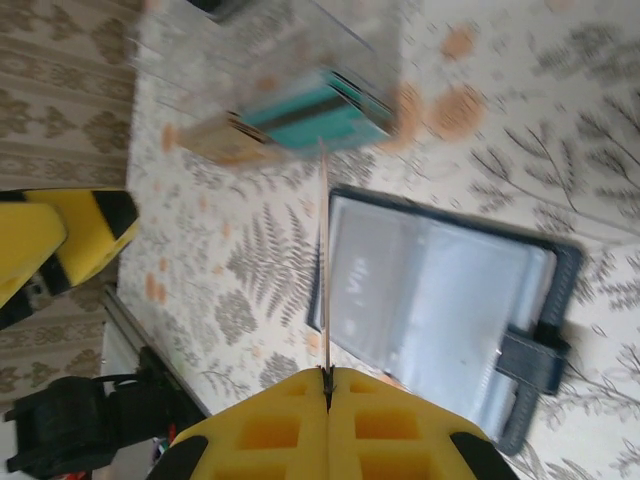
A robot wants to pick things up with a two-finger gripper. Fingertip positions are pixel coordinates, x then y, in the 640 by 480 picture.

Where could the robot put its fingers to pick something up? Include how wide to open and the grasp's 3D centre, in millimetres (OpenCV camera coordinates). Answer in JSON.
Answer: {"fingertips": [[267, 174], [269, 58]], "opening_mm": 87, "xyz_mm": [-41, -92, 292]}

